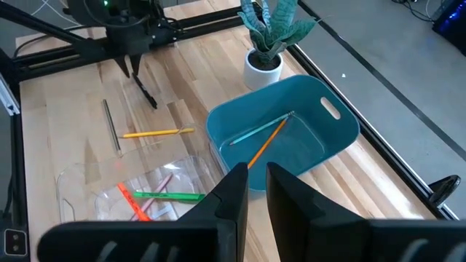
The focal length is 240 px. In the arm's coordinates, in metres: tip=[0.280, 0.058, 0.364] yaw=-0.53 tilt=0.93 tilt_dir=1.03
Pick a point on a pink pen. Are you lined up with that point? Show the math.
Pink pen: at (162, 185)
Going straight down, the gripper lands at: (238, 255)
Error right in the picture ≈ -0.157 m
Error up in the picture ≈ 0.127 m
Picture right, in the arm's axes = (cos(yaw), sin(yaw)) = (cos(-0.53), sin(-0.53)) = (0.863, -0.506)
Picture up, in the arm's axes = (-sin(yaw), cos(yaw)) = (0.506, 0.863)
Move = error right · picture right + error up · picture up = -0.157 · (0.863, -0.506) + 0.127 · (0.506, 0.863) = (-0.071, 0.189) m
Goal = tip + move = (0.280, 0.058) + (-0.071, 0.189) = (0.209, 0.247) m
Length of the move = √((-0.071)² + 0.189²) = 0.202 m
Lined up (within 0.02 m)? 0.202 ≥ 0.02, so no
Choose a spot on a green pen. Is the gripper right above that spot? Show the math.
Green pen: at (185, 196)
Going straight down, the gripper lands at: (238, 255)
Error right in the picture ≈ -0.107 m
Error up in the picture ≈ 0.104 m
Picture right, in the arm's axes = (cos(yaw), sin(yaw)) = (cos(-0.53), sin(-0.53)) = (0.863, -0.506)
Picture up, in the arm's axes = (-sin(yaw), cos(yaw)) = (0.506, 0.863)
Move = error right · picture right + error up · picture up = -0.107 · (0.863, -0.506) + 0.104 · (0.506, 0.863) = (-0.040, 0.144) m
Goal = tip + move = (0.280, 0.058) + (-0.040, 0.144) = (0.240, 0.202) m
Length of the move = √((-0.040)² + 0.144²) = 0.149 m
Lined up (within 0.02 m)? 0.149 ≥ 0.02, so no
